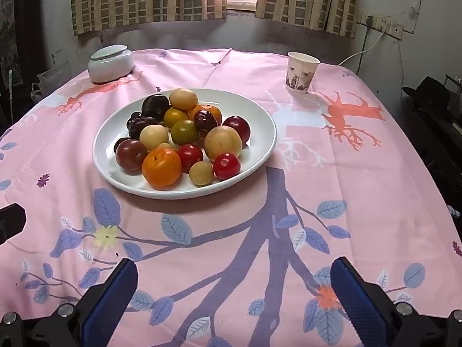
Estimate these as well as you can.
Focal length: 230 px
For my lab report, what is the width of the orange mandarin at [161, 167] (centimeters)? Use a full sentence.

Edge to edge, the orange mandarin at [161, 167] spans 4.5 cm.

Of the two, the paper cup at [301, 71] and the white plate at [261, 143], which one is farther back? Use a full sentence.

Measured from the camera, the farther of the paper cup at [301, 71] and the white plate at [261, 143] is the paper cup.

Between the orange mandarin at [161, 167] and the pale lidded ceramic jar at [110, 64], what's closest to the camera? Use a full sentence.

Of the two, the orange mandarin at [161, 167] and the pale lidded ceramic jar at [110, 64], the one nearest the camera is the orange mandarin.

